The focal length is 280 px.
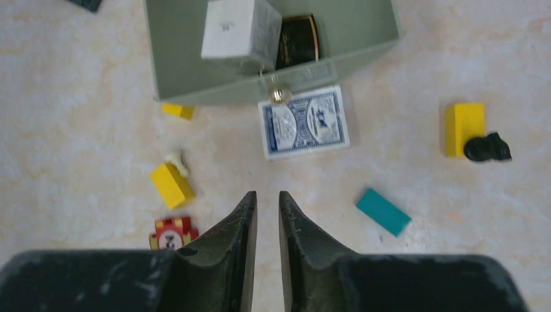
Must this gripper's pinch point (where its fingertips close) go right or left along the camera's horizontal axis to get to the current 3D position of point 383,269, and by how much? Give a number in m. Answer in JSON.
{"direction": "right", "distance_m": 0.017}

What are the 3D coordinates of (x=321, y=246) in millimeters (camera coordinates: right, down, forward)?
(13, 25, 79)

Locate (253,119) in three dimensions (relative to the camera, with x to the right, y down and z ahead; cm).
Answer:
(-2.6, -4.4, 32.9)

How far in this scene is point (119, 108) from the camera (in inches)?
14.53

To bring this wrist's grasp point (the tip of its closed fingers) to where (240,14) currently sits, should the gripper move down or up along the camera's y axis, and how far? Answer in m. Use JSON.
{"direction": "up", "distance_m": 0.147}

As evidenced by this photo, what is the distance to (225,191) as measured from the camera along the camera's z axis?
13.00 inches

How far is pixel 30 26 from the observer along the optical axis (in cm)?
41.1

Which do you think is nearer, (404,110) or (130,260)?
(130,260)

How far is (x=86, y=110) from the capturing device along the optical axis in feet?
1.246

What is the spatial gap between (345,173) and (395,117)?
7.8 cm

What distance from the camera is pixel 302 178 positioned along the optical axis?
1.025 feet

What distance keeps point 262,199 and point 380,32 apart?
0.203 m

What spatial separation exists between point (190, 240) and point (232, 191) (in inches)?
2.85

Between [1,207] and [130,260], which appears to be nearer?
[130,260]

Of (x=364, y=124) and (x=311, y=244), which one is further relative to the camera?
(x=364, y=124)

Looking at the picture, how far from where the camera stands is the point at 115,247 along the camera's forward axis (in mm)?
357

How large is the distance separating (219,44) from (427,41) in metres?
0.216

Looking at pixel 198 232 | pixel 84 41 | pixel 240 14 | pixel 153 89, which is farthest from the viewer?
pixel 84 41

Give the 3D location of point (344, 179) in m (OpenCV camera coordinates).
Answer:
(0.074, 0.023, 0.303)

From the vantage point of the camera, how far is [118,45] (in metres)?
0.376

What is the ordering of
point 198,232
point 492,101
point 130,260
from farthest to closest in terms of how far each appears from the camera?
point 198,232 → point 492,101 → point 130,260

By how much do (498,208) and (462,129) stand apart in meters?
0.089

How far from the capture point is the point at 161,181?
0.322 metres

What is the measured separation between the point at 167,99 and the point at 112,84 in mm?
180

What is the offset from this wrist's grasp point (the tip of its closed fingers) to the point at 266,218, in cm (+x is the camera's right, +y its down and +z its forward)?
(-0.6, 4.8, 16.9)

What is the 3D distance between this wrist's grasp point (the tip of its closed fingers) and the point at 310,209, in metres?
0.169

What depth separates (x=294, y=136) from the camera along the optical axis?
298 millimetres
